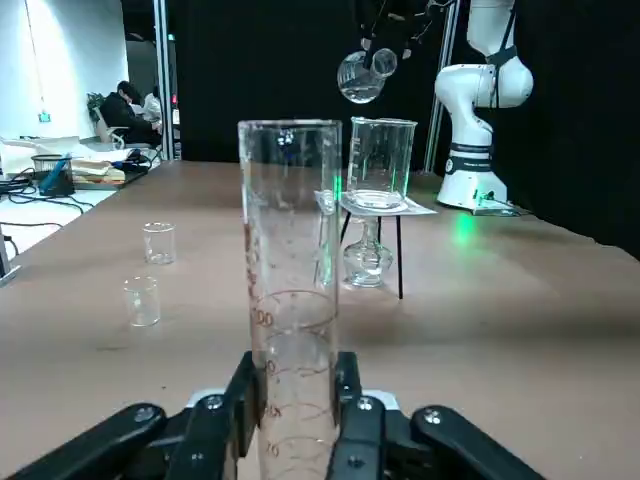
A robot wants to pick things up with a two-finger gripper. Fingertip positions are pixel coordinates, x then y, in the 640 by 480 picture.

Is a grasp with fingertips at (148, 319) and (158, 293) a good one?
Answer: Yes

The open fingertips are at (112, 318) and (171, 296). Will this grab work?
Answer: Yes

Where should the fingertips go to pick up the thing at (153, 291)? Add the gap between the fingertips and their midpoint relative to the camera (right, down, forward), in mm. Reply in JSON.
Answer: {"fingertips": [[117, 310], [167, 302]], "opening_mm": 56, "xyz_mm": [-217, 74, 469]}

